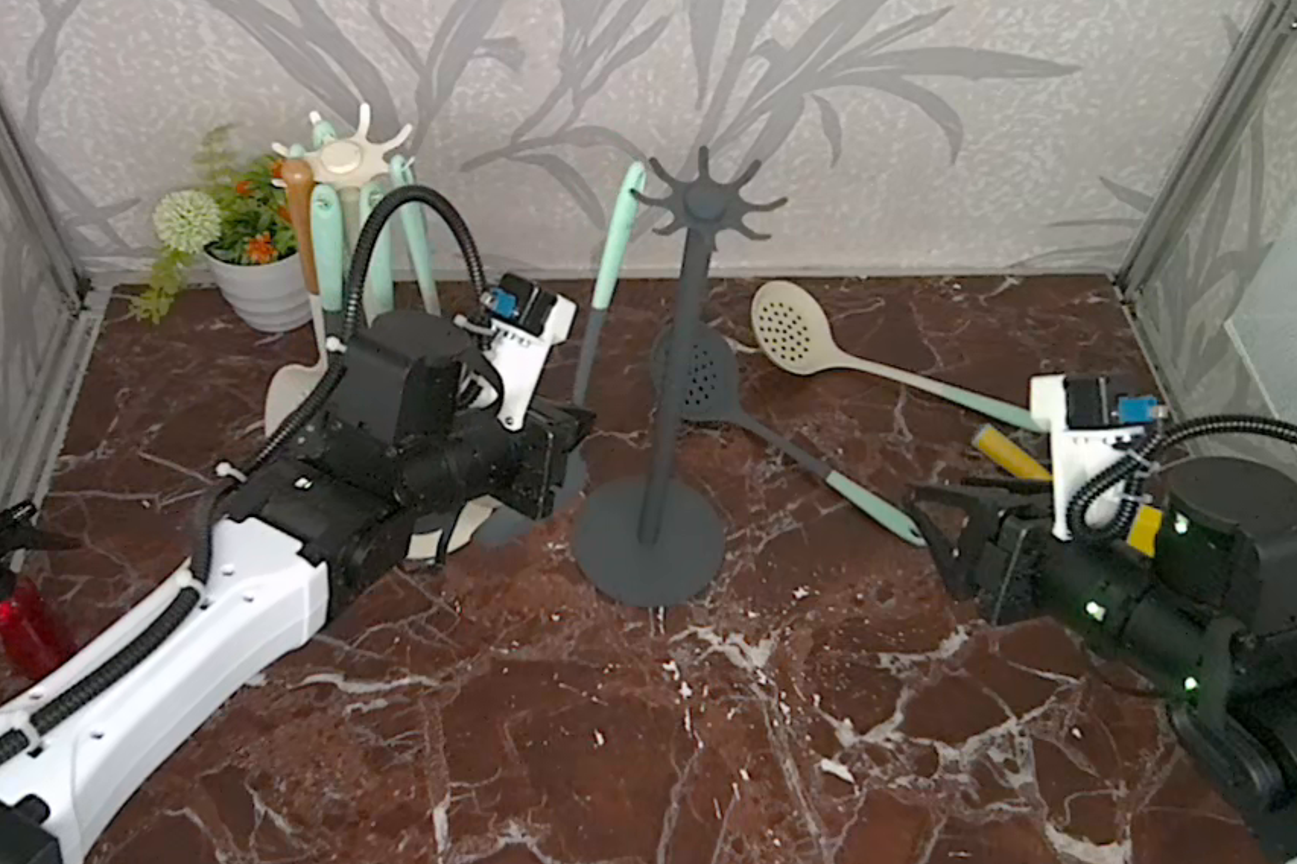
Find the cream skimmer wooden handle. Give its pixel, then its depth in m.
(300, 174), 0.726 m
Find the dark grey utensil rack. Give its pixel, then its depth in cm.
(642, 543), 101.4 cm
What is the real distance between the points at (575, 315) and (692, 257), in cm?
9.3
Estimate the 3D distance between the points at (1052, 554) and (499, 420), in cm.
33.1
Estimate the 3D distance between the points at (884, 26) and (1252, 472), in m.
0.63
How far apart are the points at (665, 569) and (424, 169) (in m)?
0.48
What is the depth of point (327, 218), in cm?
72.9
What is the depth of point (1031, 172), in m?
1.18
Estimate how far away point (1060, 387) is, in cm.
61.8
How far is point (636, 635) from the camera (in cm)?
96.3
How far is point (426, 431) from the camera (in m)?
0.63
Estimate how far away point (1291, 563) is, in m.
0.49
